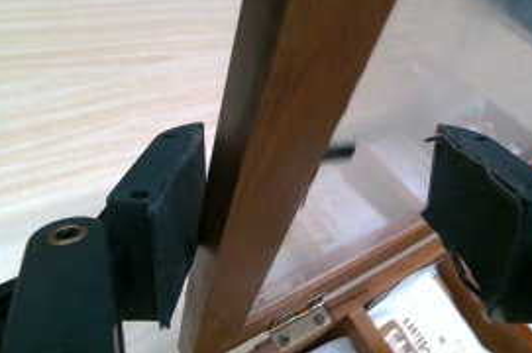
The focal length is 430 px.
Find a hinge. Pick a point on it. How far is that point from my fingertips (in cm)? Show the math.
Where the fingertips would meet: at (320, 163), depth ≈ 11.4 cm
Hinge: at (301, 326), depth ≈ 15.5 cm
Forward = object depth - fingertip depth = 15.5 - 11.4 = 4.1 cm
Right of the fingertips ≈ -0.3 cm
Down from the fingertips ≈ 6.3 cm
Distance = sqrt(forward^2 + right^2 + down^2) = sqrt(4.1^2 + (-0.3)^2 + 6.3^2) = 7.5 cm
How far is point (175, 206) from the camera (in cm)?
7.6
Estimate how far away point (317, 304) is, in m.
0.161
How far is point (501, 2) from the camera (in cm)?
9.9
